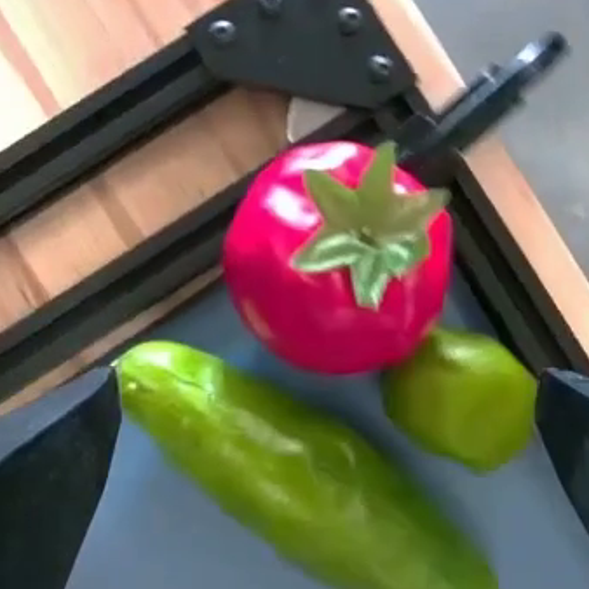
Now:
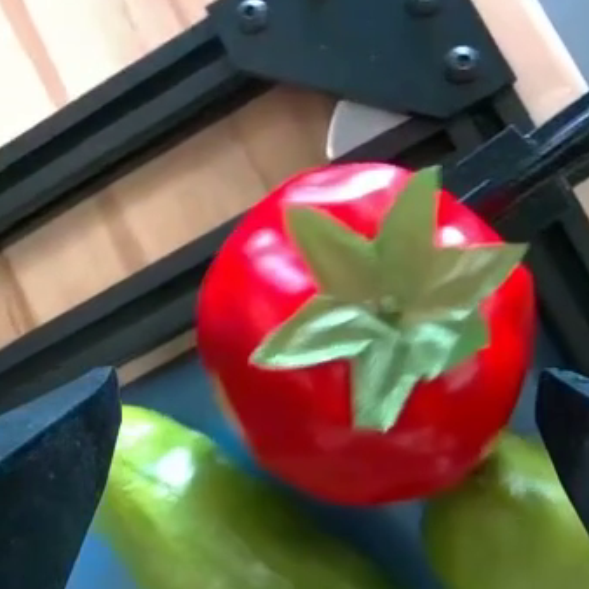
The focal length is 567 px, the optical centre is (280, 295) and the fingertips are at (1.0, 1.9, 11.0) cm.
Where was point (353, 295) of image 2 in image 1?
[344, 226]
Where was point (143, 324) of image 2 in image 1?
[146, 286]
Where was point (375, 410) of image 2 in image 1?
[367, 296]
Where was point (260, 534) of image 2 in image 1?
[277, 414]
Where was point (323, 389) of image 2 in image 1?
[330, 286]
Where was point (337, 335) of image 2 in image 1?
[336, 251]
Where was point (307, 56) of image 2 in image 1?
[268, 65]
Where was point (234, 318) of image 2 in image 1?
[259, 249]
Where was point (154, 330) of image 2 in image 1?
[157, 288]
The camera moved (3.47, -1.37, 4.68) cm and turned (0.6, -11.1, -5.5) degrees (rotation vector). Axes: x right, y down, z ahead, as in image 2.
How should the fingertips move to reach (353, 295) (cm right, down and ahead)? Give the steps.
Match in image 1: (344, 226)
Lens distortion: small
Corrected for the turn = (344, 226) rotated by (-0.6, 11.1, 5.5) degrees = (465, 241)
Shift in x = 465 - 353 = 112 px
Pixels from centre = 465 - 280 = 185 px
Depth = (focal length × move right - pixels from centre × move ahead) / shift = (567 × 3.47 - 185 × 4.68) / 112 = (1967.49 - 865.8) / 112 = 1101.69 / 112 = 9.8 cm
Right of the camera = (x - centre x) × depth / focal length = (353 - 280) × 9.8 / 567 = 1.3 cm
Down from the camera = (y - centre y) × depth / focal length = (295 - 295) × 9.8 / 567 = 0.0 cm
Offset = (right, down, depth) - fingertips = (1.3, 0.0, 9.8) - (1.0, 1.9, 11.0) = (0.3, -1.9, -1.2) cm
Between the fingers? no
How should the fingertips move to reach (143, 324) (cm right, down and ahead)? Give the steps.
Match in image 1: (146, 286)
Lens distortion: small
Corrected for the turn = (146, 286) rotated by (-0.6, 11.1, 5.5) degrees = (259, 285)
Shift in x = 259 - 143 = 116 px
Pixels from centre = 259 - 280 = -21 px
Depth = (focal length × move right - pixels from centre × move ahead) / shift = (567 × 3.47 - (-21) × 4.68) / 116 = (1967.49 - (-98.28)) / 116 = 2065.77 / 116 = 17.8 cm
Right of the camera = (x - centre x) × depth / focal length = (143 - 280) × 17.8 / 567 = -4.3 cm
Down from the camera = (y - centre y) × depth / focal length = (324 - 295) × 17.8 / 567 = 0.9 cm
Offset = (right, down, depth) - fingertips = (-4.3, 0.9, 17.8) - (1.0, 1.9, 11.0) = (-5.3, -1.0, 6.8) cm
Between the fingers? no
